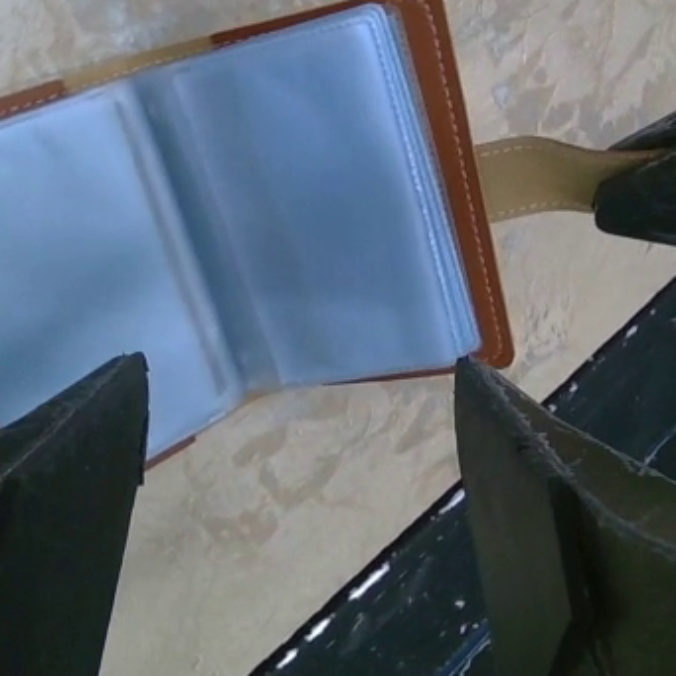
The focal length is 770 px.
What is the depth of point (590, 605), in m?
0.072
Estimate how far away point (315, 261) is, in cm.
19.7
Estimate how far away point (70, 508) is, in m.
0.103
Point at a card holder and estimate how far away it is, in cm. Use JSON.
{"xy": [370, 135], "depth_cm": 18.1}
